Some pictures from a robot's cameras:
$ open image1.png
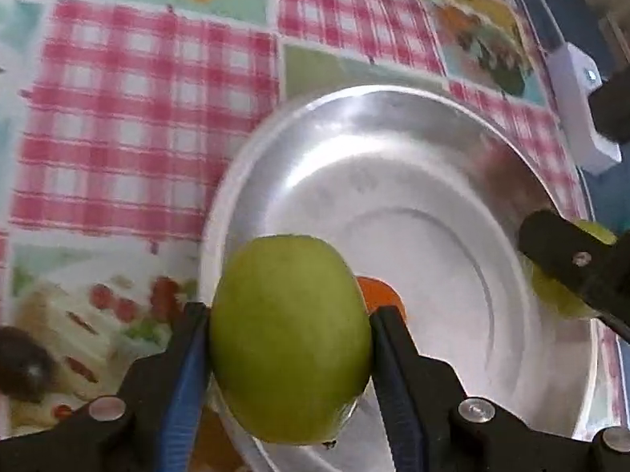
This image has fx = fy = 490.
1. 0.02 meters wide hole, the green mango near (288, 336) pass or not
No.
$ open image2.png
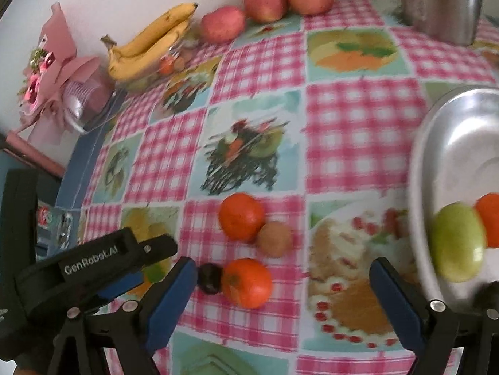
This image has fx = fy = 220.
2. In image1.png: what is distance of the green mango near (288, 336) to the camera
It's about 0.097 meters away.
